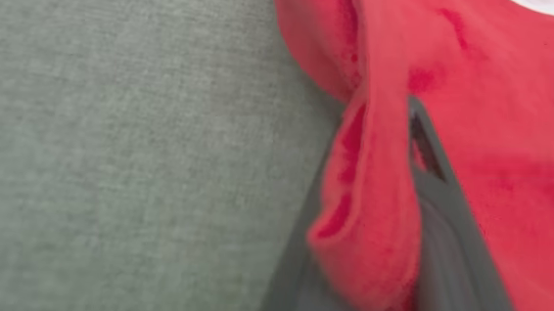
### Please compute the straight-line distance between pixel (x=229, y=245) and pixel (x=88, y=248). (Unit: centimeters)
3.0

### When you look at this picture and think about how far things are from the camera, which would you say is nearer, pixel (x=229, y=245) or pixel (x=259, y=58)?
pixel (x=229, y=245)

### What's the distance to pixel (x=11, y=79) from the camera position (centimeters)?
14.1

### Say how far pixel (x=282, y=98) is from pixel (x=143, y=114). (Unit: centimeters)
3.7

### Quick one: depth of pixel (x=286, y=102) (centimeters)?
14.2

